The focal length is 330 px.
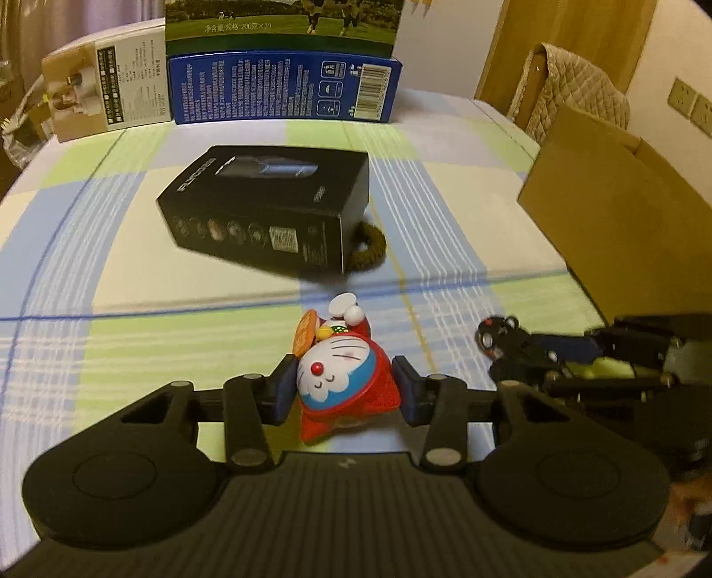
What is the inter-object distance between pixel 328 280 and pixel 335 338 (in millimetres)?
80

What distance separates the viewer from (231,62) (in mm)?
290

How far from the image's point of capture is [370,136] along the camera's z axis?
1.176ft

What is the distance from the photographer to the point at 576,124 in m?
0.22

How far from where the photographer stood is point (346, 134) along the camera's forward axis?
35.2cm

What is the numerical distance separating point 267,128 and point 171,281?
0.23 metres

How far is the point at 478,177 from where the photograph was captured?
0.34m

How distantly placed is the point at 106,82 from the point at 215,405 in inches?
15.78

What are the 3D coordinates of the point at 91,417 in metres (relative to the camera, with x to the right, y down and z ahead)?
(-0.137, 0.072, 0.128)

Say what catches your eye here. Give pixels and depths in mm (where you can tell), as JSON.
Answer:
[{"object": "blue box", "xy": [285, 87], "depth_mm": 329}, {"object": "brown hair tie", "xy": [367, 249]}, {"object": "black box", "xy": [272, 209], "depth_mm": 168}, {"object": "open cardboard box", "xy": [623, 209], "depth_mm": 193}]

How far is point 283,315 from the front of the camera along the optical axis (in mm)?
192

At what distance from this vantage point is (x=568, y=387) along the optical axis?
125 mm

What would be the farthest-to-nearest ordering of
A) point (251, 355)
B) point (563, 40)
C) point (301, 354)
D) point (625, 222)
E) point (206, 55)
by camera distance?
point (563, 40) > point (206, 55) > point (625, 222) > point (251, 355) > point (301, 354)

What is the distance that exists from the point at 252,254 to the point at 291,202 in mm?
47

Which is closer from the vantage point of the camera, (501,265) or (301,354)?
(301,354)

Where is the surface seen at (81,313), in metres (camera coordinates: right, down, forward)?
(-0.172, 0.020, 0.164)

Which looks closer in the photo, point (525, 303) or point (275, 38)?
point (525, 303)

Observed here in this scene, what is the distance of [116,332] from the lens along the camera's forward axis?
0.534 feet
